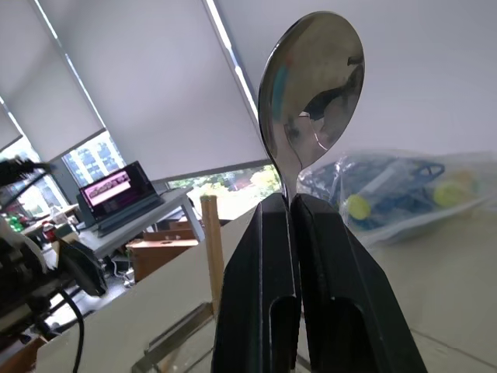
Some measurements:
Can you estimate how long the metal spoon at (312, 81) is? approximately 54 mm
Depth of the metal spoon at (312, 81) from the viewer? approximately 105 mm
